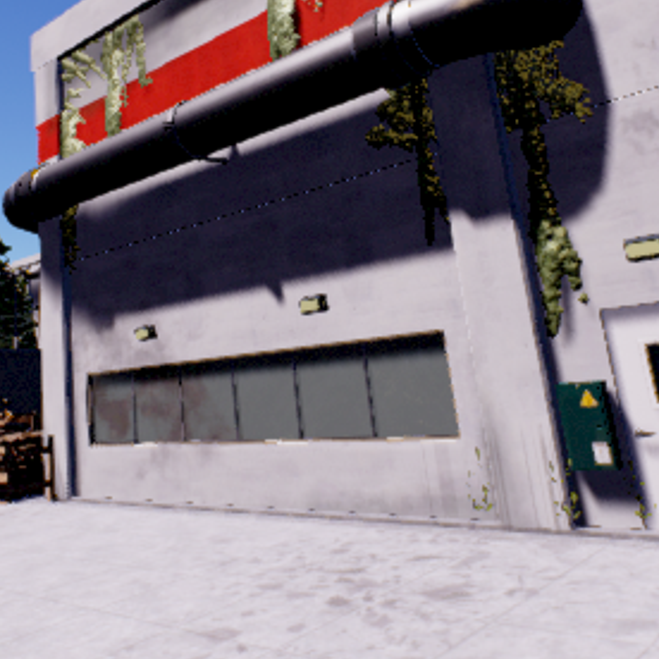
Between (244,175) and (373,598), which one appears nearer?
(373,598)

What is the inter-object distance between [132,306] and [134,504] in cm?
376

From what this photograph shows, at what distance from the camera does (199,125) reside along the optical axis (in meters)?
12.5

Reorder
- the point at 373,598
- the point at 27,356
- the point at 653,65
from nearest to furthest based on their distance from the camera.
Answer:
1. the point at 373,598
2. the point at 653,65
3. the point at 27,356

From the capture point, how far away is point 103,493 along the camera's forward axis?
16606 millimetres

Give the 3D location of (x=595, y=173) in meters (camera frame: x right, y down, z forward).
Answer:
(3.35, -2.03, 9.65)

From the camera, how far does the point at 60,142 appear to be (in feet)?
56.8

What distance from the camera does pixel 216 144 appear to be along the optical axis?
41.8 feet

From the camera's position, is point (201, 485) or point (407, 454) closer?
point (407, 454)

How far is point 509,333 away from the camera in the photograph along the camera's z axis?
34.0ft

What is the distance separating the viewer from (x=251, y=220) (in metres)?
13.6

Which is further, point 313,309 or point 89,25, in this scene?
point 89,25

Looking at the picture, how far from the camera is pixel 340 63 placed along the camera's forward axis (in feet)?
34.6

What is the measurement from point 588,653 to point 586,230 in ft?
17.2

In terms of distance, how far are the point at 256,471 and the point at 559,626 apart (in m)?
7.64

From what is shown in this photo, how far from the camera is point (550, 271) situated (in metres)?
10.1

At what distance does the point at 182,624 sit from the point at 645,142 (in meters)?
7.30

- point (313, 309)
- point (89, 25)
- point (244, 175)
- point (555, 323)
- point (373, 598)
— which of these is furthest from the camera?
point (89, 25)

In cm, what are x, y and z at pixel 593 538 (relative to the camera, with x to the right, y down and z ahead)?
(303, 226, 988)

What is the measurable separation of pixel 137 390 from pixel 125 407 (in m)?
0.54

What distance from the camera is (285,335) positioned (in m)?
13.2

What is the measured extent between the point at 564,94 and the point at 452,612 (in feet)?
20.4

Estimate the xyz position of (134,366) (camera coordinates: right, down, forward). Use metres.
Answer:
(-3.98, 0.62, 15.85)
